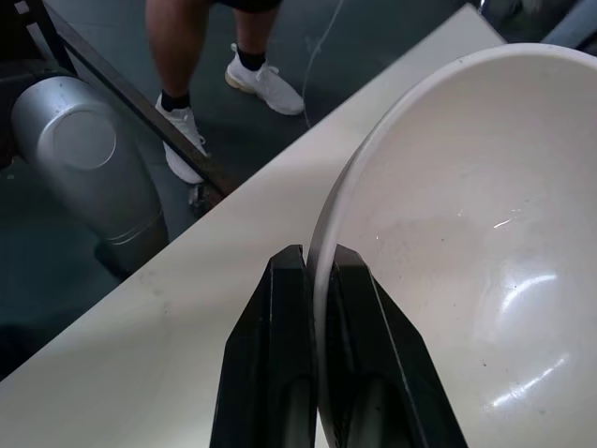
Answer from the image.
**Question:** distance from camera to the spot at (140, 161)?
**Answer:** From the viewpoint of this photo, the spot at (140, 161) is 15.9 inches away.

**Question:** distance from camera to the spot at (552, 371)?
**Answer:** From the viewpoint of this photo, the spot at (552, 371) is 5.5 inches away.

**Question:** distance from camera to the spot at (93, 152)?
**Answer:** From the viewpoint of this photo, the spot at (93, 152) is 13.6 inches away.

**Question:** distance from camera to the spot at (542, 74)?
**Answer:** From the viewpoint of this photo, the spot at (542, 74) is 3.8 inches away.

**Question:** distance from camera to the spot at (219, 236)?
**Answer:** From the viewpoint of this photo, the spot at (219, 236) is 10.9 inches away.

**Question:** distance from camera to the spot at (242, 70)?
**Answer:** From the viewpoint of this photo, the spot at (242, 70) is 46.6 inches away.

